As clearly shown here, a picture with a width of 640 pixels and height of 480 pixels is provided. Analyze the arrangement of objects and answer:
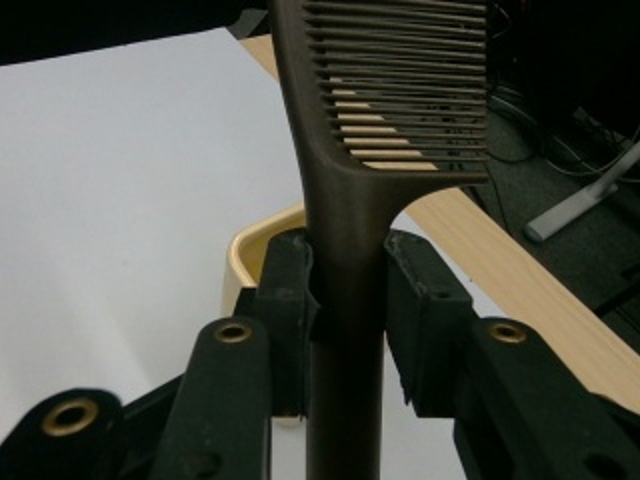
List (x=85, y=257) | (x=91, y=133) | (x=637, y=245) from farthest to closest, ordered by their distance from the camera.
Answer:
(x=637, y=245) → (x=91, y=133) → (x=85, y=257)

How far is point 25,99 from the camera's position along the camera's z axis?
1.234 feet

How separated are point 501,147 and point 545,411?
1.786m

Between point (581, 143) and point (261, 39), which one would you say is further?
point (581, 143)

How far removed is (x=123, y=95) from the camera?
16.03 inches

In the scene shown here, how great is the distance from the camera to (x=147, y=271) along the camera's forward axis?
308 millimetres

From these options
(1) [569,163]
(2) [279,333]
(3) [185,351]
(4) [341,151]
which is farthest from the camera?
(1) [569,163]

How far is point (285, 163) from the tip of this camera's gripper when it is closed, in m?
0.302

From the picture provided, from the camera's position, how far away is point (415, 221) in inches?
16.28

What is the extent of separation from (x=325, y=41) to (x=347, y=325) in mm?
63

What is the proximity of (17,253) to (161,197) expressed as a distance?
0.351 feet

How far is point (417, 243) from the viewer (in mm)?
97

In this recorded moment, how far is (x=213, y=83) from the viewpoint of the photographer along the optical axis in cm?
44.6

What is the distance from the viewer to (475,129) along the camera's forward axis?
0.338 ft

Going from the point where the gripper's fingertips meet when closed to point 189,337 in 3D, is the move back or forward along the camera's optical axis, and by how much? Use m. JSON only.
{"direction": "forward", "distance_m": 0.173}

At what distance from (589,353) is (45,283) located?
428mm

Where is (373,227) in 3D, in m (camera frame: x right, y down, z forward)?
(0.011, -0.003, 0.095)

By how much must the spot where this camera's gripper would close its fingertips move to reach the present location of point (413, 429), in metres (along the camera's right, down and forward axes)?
(0.054, 0.116, 0.168)

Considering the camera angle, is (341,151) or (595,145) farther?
(595,145)

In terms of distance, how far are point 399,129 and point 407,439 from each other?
0.237 metres

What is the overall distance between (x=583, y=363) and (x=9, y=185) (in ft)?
1.579

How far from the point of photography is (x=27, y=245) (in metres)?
0.299

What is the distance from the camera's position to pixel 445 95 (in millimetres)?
101

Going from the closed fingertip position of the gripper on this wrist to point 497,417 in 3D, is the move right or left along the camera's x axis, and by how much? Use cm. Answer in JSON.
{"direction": "right", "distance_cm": 1.8}

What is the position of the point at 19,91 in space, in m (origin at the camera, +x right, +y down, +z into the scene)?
(-0.270, -0.134, 0.381)

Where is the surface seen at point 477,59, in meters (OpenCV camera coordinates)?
(0.037, -0.043, 0.104)

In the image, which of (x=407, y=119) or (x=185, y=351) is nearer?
(x=407, y=119)
